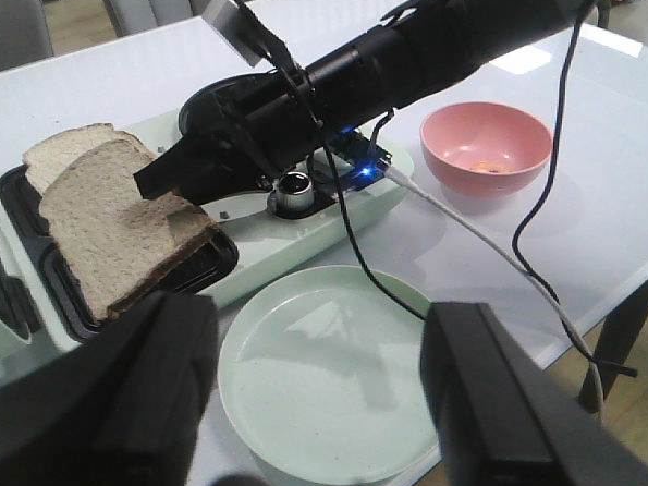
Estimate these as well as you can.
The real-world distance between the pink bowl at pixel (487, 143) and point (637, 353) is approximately 104.6 centimeters.
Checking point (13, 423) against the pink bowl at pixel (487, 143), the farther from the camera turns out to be the pink bowl at pixel (487, 143).
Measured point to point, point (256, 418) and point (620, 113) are 58.8 centimeters apart.
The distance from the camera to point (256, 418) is 39.7 centimeters.
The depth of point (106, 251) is 41.3 centimeters.
